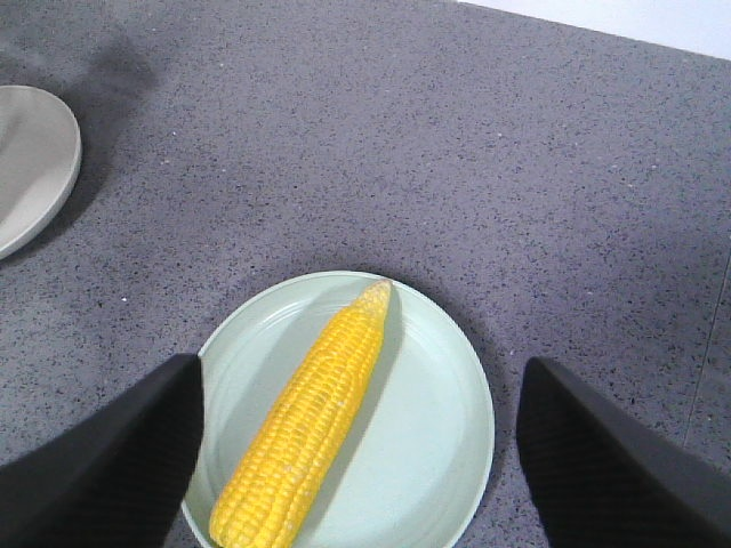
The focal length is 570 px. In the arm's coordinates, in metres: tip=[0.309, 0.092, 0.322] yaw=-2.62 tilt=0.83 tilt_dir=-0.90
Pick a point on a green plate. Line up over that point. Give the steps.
Green plate: at (404, 484)
Where the gripper would land: (419, 485)
Offset right in the picture ≈ -0.009 m
Offset up in the picture ≈ 0.001 m
Picture right, in the arm's axes = (cos(yaw), sin(yaw)) = (cos(-2.62), sin(-2.62)) = (-0.867, -0.498)
Picture up, in the arm's axes = (-sin(yaw), cos(yaw)) = (0.498, -0.867)
Move = offset right × picture right + offset up × picture up = -0.009 × (-0.867, -0.498) + 0.001 × (0.498, -0.867) = (0.008, 0.004) m
New position = tip + move = (0.309, 0.092) + (0.008, 0.004) = (0.317, 0.096) m
Distance to move = √(0.008² + 0.004²) = 0.009 m
Lined up already (within 0.02 m)? 0.009 < 0.02, so yes
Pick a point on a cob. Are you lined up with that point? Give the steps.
Cob: at (267, 497)
Where the gripper would land: (419, 485)
Offset right in the picture ≈ -0.079 m
Offset up in the picture ≈ -0.009 m
Picture right, in the arm's axes = (cos(yaw), sin(yaw)) = (cos(-2.62), sin(-2.62)) = (-0.867, -0.498)
Picture up, in the arm's axes = (-sin(yaw), cos(yaw)) = (0.498, -0.867)
Move = offset right × picture right + offset up × picture up = -0.079 × (-0.867, -0.498) + (-0.009) × (0.498, -0.867) = (0.064, 0.047) m
New position = tip + move = (0.309, 0.092) + (0.064, 0.047) = (0.373, 0.139) m
Distance to move = √(0.064² + 0.047²) = 0.079 m
Lined up (within 0.02 m)? 0.079 ≥ 0.02, so no
